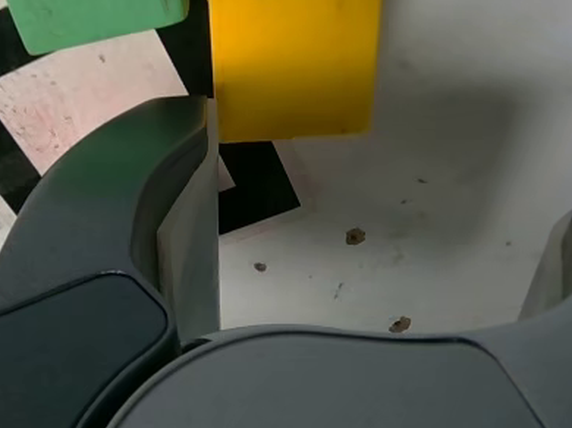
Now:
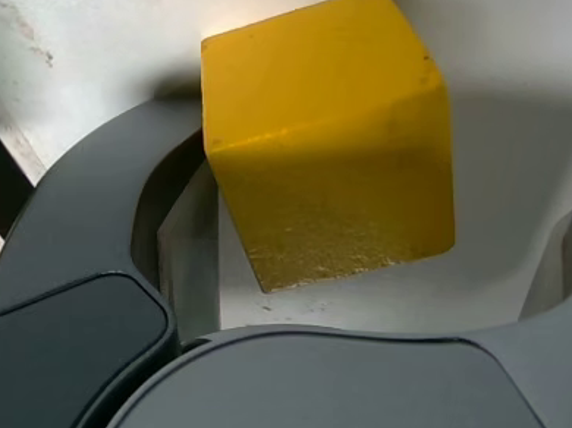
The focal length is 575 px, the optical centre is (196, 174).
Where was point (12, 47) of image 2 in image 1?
out of view
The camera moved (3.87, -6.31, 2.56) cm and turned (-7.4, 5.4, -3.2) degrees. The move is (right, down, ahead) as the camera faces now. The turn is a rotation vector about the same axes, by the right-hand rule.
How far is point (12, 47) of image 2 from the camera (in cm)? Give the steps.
Match in image 1: out of view, so can't triangulate
Depth ≈ 12.1 cm
